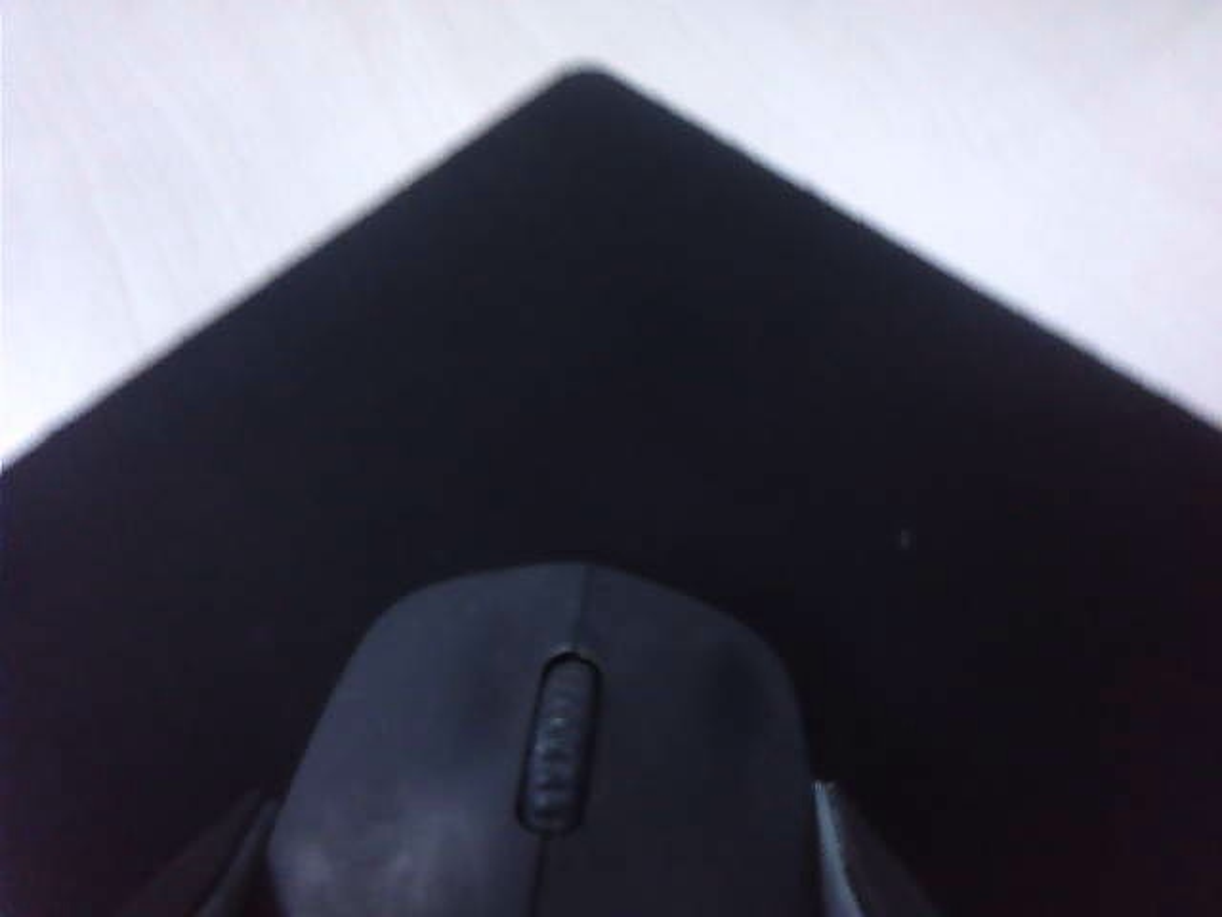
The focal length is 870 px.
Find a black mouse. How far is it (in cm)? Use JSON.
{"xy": [556, 767], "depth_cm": 8.7}
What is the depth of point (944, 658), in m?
0.125
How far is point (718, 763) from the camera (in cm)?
9.3
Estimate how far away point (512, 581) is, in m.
0.106
